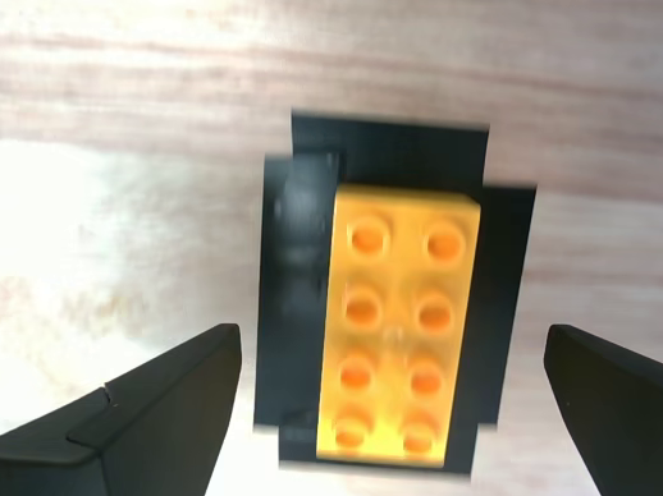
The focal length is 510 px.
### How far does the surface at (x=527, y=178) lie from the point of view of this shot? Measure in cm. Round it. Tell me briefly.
Measured from the camera, the surface at (x=527, y=178) is 13 centimeters away.

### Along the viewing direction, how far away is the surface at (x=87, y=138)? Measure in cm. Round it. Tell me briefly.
The surface at (x=87, y=138) appears at a camera distance of 13 centimeters.

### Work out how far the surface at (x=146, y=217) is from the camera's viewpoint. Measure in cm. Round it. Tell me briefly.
From the lens, the surface at (x=146, y=217) is about 14 centimeters away.

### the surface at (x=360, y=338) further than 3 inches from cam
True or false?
true

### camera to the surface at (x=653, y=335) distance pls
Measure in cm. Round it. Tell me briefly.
From the lens, the surface at (x=653, y=335) is about 14 centimeters away.

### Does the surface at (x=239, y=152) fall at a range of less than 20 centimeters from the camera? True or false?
true

